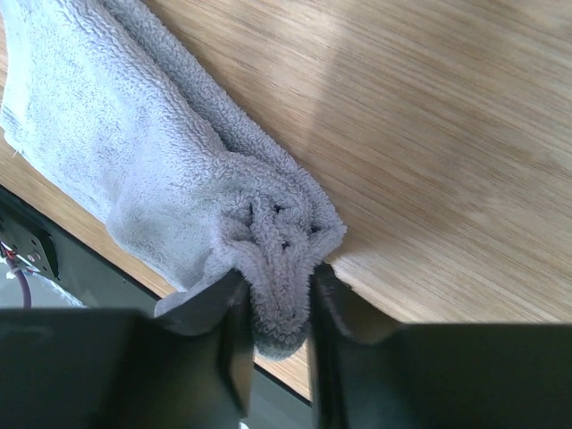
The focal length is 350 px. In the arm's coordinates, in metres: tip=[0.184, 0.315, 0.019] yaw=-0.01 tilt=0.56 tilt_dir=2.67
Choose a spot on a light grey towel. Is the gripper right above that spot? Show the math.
Light grey towel: pixel (116, 113)
Spot straight below the gripper: (290, 244)
Offset right in the image ≈ -0.070 m
Offset up in the image ≈ 0.052 m
Image right, in the arm's axes = (cos(yaw), sin(yaw)) = (cos(-0.01), sin(-0.01)) = (1.000, -0.010)
Image up, in the arm's axes = (-sin(yaw), cos(yaw)) = (0.010, 1.000)
Move = offset right × image right + offset up × image up = -0.070 × (1.000, -0.010) + 0.052 × (0.010, 1.000) = (-0.069, 0.053) m
Goal = tip + move = (0.184, 0.315) + (-0.069, 0.053) = (0.115, 0.368) m
Distance to move = √((-0.069)² + 0.053²) = 0.087 m
Lined up (within 0.02 m)? 0.087 ≥ 0.02, so no
